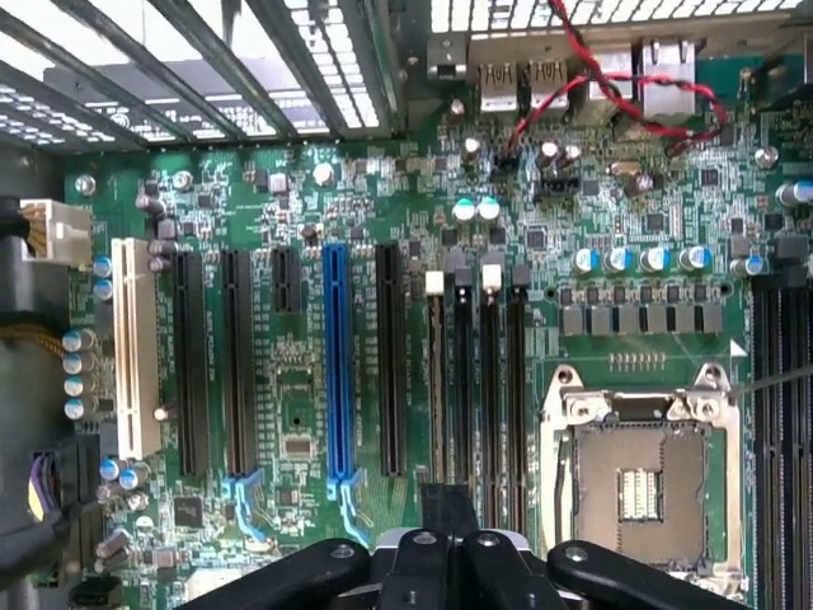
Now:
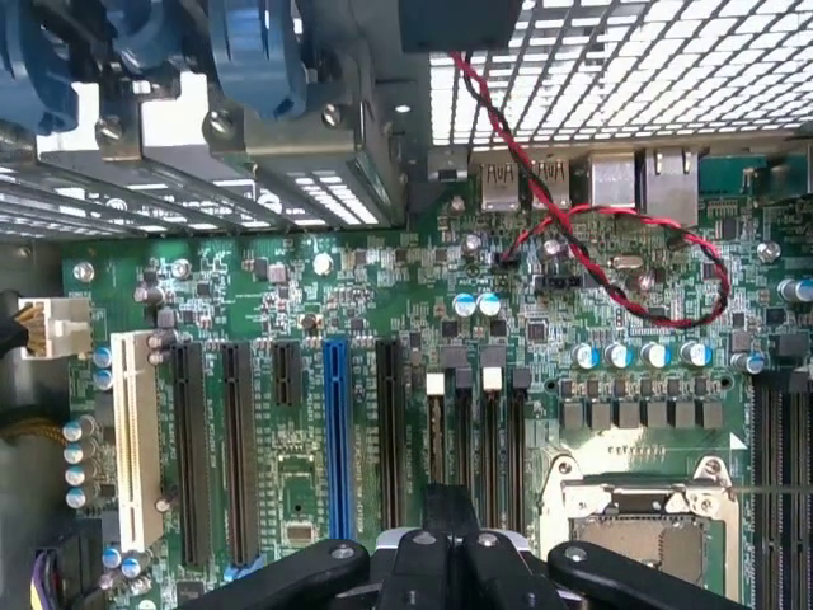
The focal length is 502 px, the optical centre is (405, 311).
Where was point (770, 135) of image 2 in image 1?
[766, 18]
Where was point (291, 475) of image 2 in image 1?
[290, 388]
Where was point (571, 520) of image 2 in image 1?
[571, 427]
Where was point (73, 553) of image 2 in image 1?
[71, 461]
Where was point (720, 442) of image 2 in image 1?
[721, 349]
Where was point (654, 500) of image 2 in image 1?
[655, 407]
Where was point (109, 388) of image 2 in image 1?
[109, 297]
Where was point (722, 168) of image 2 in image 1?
[719, 68]
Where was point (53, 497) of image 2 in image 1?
[53, 409]
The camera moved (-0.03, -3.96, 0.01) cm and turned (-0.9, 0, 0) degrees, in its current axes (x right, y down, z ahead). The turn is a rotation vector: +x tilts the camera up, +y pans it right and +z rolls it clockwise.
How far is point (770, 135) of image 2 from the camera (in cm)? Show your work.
In image 1: (766, 18)
Lens distortion: small
Without the rotation = (766, 18) rotated by (0.9, 0, 0) degrees = (769, 7)
Shift in y = 7 - 135 = -128 px
Pixels from centre = 7 - 311 = -304 px
Depth = (focal length · move down - pixels from centre · move ahead) / shift = (502 · (-3.96) - (-304) · 0.01) / (-128) = (-1987.92 - (-3.04)) / (-128) = -1984.88 / (-128) = 15.5 cm
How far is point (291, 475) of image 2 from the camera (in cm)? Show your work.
In image 1: (290, 388)
Lens distortion: small
Without the rotation = (290, 388) rotated by (0.9, 0, 0) degrees = (290, 380)
Shift in y = 380 - 475 = -95 px
Pixels from centre = 380 - 311 = 69 px
Depth = (focal length · move down - pixels from centre · move ahead) / shift = (502 · (-3.96) - 69 · 0.01) / (-95) = (-1987.92 - 0.69) / (-95) = -1988.61 / (-95) = 20.9 cm
